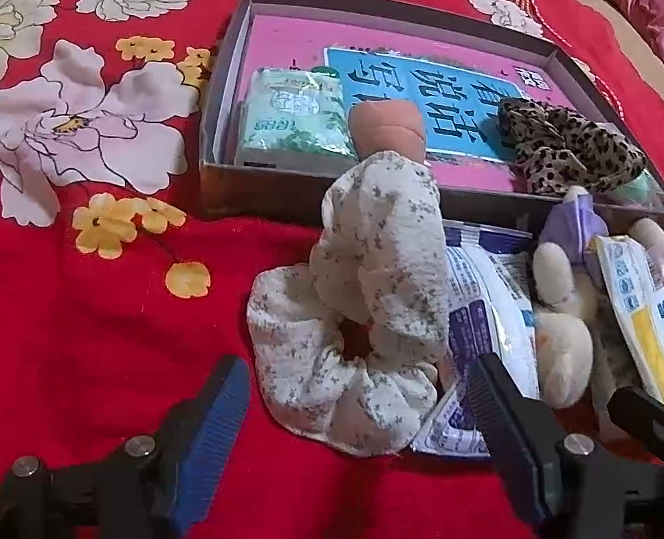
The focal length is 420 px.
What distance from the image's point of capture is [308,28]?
299mm

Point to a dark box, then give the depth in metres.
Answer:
(229, 60), 0.225 metres

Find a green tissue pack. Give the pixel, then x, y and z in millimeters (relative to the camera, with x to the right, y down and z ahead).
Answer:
(294, 110), at (-18, -73, 184)

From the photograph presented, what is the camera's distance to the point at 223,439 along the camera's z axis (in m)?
0.097

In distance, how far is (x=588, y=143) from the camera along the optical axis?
7.89 inches

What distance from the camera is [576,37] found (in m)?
0.440

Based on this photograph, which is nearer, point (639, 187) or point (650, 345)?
point (650, 345)

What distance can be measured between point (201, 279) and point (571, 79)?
367mm

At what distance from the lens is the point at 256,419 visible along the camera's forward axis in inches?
5.76

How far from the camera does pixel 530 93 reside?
0.315 m

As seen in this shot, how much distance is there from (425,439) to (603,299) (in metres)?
0.096

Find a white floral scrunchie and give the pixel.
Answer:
(359, 312)

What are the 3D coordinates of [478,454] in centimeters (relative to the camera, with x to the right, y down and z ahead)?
(5.4, 7.1, 14.3)

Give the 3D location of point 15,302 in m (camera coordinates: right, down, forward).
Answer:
(-0.135, 0.015, 0.142)

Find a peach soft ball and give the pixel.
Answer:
(387, 124)

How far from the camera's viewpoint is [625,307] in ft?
0.479

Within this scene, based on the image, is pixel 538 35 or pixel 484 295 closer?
pixel 484 295

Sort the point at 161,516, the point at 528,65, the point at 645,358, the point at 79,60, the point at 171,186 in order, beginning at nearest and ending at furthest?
1. the point at 161,516
2. the point at 645,358
3. the point at 171,186
4. the point at 79,60
5. the point at 528,65

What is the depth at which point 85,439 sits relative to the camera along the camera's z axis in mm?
128

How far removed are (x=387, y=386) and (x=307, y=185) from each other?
8.5 centimetres

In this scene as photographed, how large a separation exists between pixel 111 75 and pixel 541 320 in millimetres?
278

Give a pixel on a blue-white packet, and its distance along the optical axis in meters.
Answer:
[487,312], 0.153 meters
